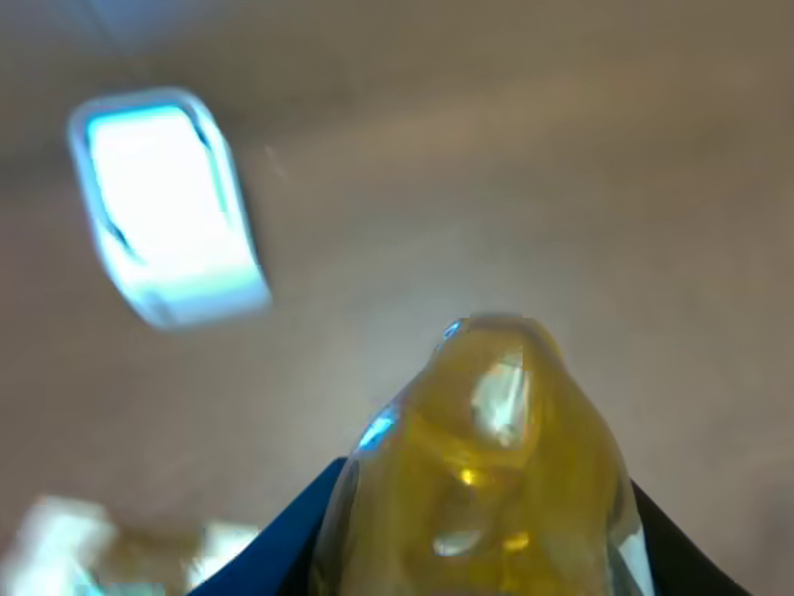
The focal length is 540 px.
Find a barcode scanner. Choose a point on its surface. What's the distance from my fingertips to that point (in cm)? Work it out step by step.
Where the fingertips would meet: pixel (466, 489), depth ≈ 9.5 cm
Barcode scanner: pixel (164, 206), depth ≈ 35.1 cm
Ahead = object depth - fingertip depth = 35.1 - 9.5 = 25.6 cm
Right of the fingertips ≈ -20.0 cm
Down from the fingertips ≈ -9.5 cm
Straight-line distance = sqrt(ahead^2 + right^2 + down^2) = sqrt(25.6^2 + (-20.0)^2 + (-9.5)^2) = 33.8 cm
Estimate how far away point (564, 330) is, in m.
0.431
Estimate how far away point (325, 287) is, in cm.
42.1
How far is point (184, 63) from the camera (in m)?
0.431
